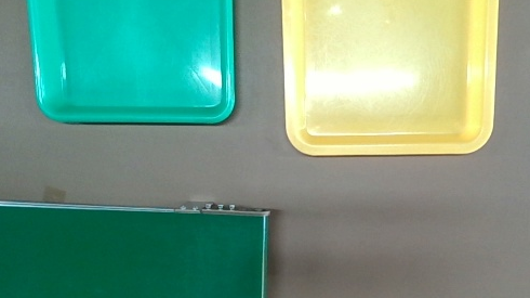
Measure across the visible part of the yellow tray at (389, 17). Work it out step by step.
Physical span ~ 26.5 cm
Edges: (285, 45), (495, 45)
Span in the image = 495 - 285 = 210 px
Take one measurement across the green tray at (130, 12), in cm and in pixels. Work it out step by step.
Physical span ~ 25.2 cm
Edges: (30, 29), (232, 29)
Span in the image = 232 - 30 = 202 px
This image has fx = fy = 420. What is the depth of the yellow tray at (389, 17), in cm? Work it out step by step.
Distance = focal length * physical span / span in the image = 420 * 26.5 / 210 = 53.0 cm
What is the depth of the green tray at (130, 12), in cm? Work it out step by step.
Distance = focal length * physical span / span in the image = 420 * 25.2 / 202 = 52.4 cm
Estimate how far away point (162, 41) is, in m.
0.539
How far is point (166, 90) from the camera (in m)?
0.549
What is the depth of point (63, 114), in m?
0.533
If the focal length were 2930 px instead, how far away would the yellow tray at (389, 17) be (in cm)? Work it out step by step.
Distance = focal length * physical span / span in the image = 2930 * 26.5 / 210 = 369.7 cm
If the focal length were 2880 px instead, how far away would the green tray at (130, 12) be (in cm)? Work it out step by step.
Distance = focal length * physical span / span in the image = 2880 * 25.2 / 202 = 359.3 cm
